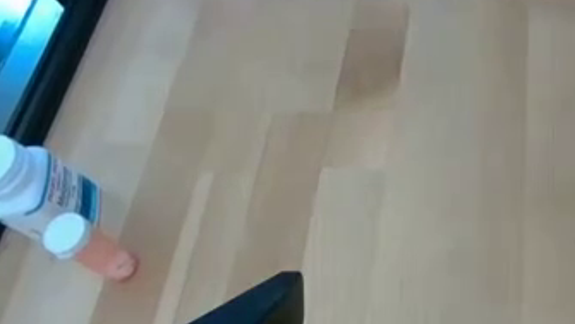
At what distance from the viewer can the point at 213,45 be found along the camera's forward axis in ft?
1.628

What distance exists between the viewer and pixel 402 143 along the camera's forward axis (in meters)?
0.387

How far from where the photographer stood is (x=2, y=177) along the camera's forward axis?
1.220 ft

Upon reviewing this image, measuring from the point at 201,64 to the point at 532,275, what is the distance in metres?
0.316

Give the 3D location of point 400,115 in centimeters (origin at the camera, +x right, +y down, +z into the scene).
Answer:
(8.3, -3.4, 39.9)

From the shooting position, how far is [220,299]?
0.374 m

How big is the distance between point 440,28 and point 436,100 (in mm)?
69

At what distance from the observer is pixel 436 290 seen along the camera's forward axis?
325 mm

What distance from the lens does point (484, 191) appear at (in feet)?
1.140

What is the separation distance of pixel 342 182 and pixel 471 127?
0.321 feet

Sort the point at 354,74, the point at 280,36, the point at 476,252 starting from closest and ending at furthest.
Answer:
the point at 476,252 → the point at 354,74 → the point at 280,36

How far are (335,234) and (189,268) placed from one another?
103 millimetres

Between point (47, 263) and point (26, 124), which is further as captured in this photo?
point (26, 124)

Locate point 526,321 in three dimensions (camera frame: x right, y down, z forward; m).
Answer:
(0.137, 0.092, 0.297)

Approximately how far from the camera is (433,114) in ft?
1.283

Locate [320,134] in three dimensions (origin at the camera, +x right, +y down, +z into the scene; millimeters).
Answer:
(25, -20, 414)

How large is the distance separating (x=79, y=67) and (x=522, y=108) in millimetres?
379

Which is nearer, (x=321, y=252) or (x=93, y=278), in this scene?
(x=321, y=252)

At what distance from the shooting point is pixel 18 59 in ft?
1.840

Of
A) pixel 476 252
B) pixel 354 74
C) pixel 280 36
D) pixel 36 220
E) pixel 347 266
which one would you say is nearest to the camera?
pixel 476 252

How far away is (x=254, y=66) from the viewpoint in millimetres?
470

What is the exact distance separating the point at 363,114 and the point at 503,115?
102 mm
